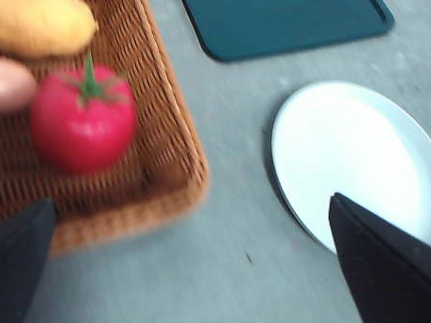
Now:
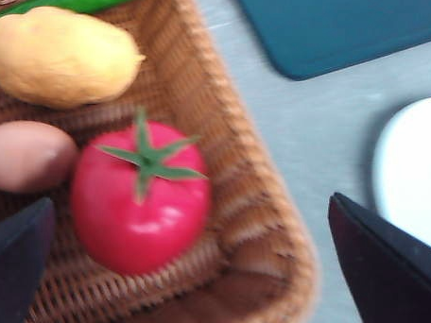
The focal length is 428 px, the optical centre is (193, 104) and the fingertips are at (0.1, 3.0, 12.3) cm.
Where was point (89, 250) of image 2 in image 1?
[39, 150]
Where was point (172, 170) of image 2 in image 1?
[108, 96]
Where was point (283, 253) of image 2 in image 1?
[184, 166]
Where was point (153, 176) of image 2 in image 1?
[93, 98]
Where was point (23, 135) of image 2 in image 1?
out of view
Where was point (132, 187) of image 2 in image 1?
[77, 103]
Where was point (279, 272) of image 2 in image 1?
[180, 179]
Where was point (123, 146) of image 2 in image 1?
[73, 77]
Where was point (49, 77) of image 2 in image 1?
[22, 27]
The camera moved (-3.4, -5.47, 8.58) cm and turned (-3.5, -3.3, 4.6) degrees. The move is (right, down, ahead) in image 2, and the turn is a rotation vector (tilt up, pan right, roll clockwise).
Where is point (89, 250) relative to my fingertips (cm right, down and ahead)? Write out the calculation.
Match in image 1: (39, 150)
Lens distortion: small
Without the rotation = (39, 150) rotated by (3.5, 3.3, -4.6) degrees = (70, 134)
Disparity in y = 134 - 250 = -116 px
Pixels from centre = 134 - 104 = 30 px
Depth = (focal length * move down - pixels from centre * move ahead) / disparity = (428 * (-5.47) - 30 * 8.58) / (-116) = (-2341.16 - 257.4) / (-116) = -2598.56 / (-116) = 22.4 cm
Right of the camera = (x - centre x) * depth / focal length = (89 - 193) * 22.4 / 428 = -5.4 cm
Down from the camera = (y - centre y) * depth / focal length = (250 - 104) * 22.4 / 428 = 7.6 cm
From the fingertips = (right, down, depth) - fingertips = (-5.4, 7.6, 22.4) - (0.1, 3.0, 12.3) = (-5.5, 4.6, 10.1) cm
Is that point where the fingertips would close? no
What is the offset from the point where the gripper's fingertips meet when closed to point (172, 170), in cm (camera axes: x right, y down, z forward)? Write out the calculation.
Match in image 1: (108, 96)
Lens distortion: small
Without the rotation = (108, 96) rotated by (3.5, 3.3, -4.6) degrees = (132, 76)
Disparity in y = 76 - 170 = -94 px
Pixels from centre = 76 - 104 = -28 px
Depth = (focal length * move down - pixels from centre * move ahead) / disparity = (428 * (-5.47) - (-28) * 8.58) / (-94) = (-2341.16 - (-240.24)) / (-94) = -2100.92 / (-94) = 22.4 cm
Right of the camera = (x - centre x) * depth / focal length = (172 - 193) * 22.4 / 428 = -1.1 cm
Down from the camera = (y - centre y) * depth / focal length = (170 - 104) * 22.4 / 428 = 3.5 cm
From the fingertips = (right, down, depth) - fingertips = (-1.1, 3.5, 22.4) - (0.1, 3.0, 12.3) = (-1.2, 0.5, 10.1) cm
Is that point where the fingertips would close? no
